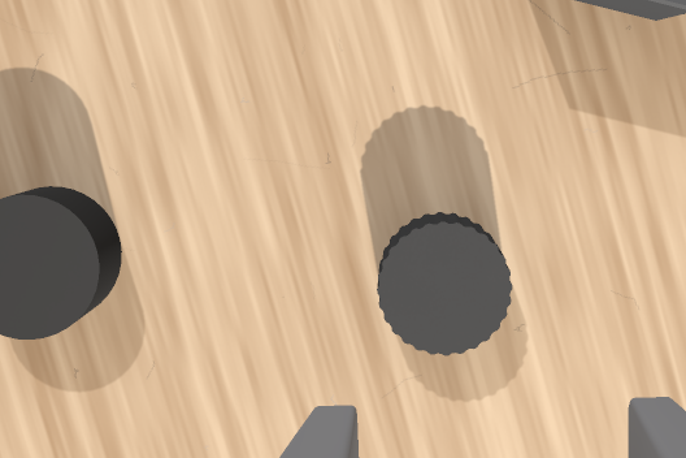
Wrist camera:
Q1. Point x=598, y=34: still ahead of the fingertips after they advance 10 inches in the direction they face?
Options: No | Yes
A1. No

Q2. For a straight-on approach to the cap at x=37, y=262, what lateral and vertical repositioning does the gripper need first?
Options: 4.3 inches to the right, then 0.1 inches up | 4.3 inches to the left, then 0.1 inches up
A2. 4.3 inches to the left, then 0.1 inches up

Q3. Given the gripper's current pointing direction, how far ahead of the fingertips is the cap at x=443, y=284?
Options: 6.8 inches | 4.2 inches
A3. 4.2 inches

